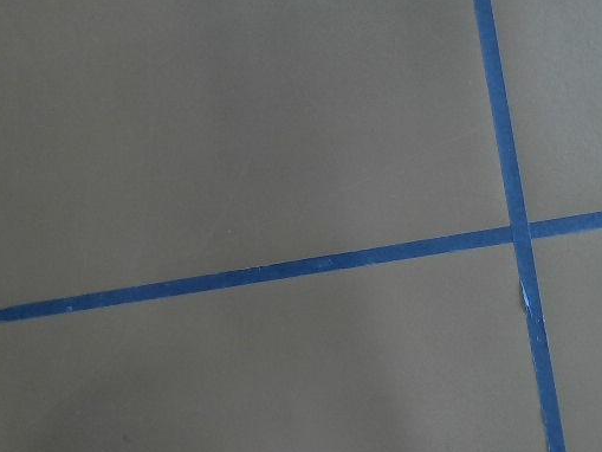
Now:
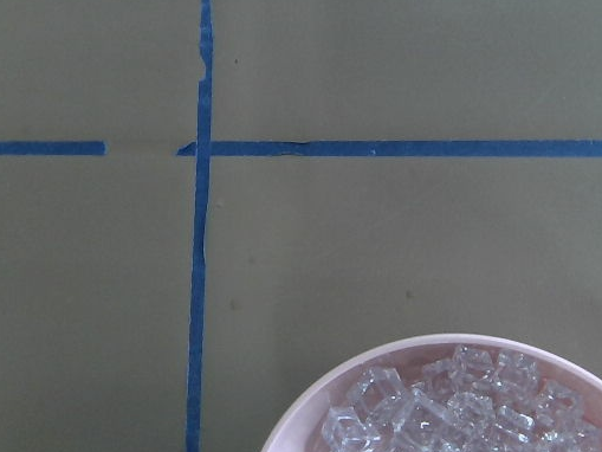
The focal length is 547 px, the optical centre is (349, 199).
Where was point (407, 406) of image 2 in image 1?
out of view
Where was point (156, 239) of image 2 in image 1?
out of view
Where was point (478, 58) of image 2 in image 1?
[149, 203]
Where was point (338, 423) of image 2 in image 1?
out of view
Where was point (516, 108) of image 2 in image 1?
[191, 245]
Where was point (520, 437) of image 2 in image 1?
out of view
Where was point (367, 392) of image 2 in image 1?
out of view
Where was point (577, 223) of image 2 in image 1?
[264, 344]
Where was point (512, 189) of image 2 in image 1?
[202, 322]
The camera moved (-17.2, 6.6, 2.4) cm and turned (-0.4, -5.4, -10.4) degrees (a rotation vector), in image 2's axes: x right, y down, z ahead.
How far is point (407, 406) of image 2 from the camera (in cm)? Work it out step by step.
Match in image 1: out of view, so can't triangulate
Depth by eye ≈ 29.9 cm
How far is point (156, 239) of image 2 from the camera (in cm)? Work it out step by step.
Match in image 1: out of view, so can't triangulate
Depth by eye ≈ 37.2 cm
